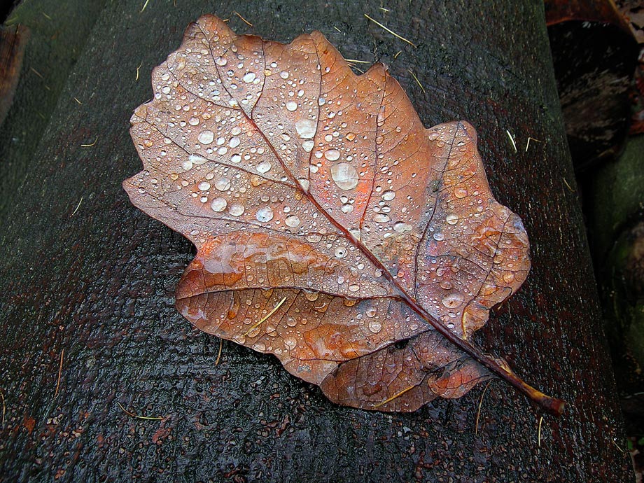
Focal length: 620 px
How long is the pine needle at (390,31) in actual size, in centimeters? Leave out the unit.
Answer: 1.7
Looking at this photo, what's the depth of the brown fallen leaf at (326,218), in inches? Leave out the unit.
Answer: 4.7
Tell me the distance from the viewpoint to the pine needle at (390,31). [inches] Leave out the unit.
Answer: 6.5
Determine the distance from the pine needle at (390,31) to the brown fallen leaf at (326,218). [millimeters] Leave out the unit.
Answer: 72
